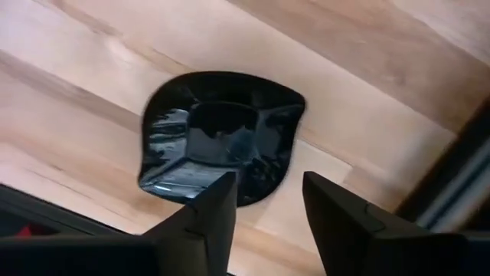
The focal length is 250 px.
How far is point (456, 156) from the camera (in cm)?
17.3
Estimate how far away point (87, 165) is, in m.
0.178
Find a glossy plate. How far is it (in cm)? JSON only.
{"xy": [222, 117], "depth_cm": 15.6}
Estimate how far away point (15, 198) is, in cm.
18.4
